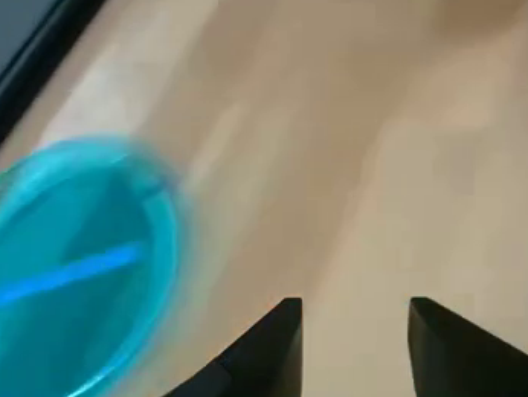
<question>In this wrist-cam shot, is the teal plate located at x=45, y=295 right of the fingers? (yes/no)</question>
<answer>no</answer>
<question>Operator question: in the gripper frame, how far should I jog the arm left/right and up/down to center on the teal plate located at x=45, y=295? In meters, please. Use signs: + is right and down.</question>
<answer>-0.148, 0.064</answer>
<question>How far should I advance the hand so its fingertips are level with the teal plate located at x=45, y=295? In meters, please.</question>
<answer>0.133</answer>
